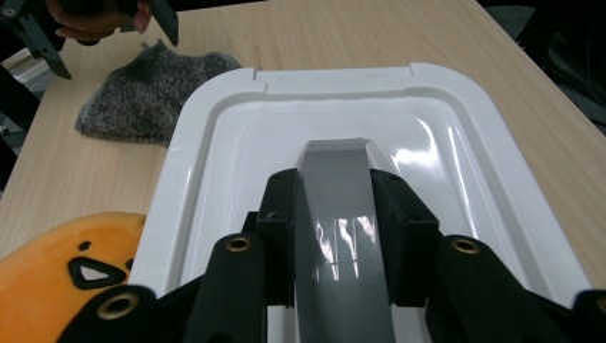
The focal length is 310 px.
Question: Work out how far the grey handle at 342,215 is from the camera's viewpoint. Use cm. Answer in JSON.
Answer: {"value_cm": 8.5}

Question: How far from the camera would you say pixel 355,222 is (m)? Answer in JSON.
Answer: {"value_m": 0.083}

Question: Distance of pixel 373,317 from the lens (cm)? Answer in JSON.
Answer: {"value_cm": 7.0}

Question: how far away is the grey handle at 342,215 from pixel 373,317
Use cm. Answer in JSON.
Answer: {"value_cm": 2.6}

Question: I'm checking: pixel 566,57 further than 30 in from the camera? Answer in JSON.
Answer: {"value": true}

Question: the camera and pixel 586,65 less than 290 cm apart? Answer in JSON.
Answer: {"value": true}

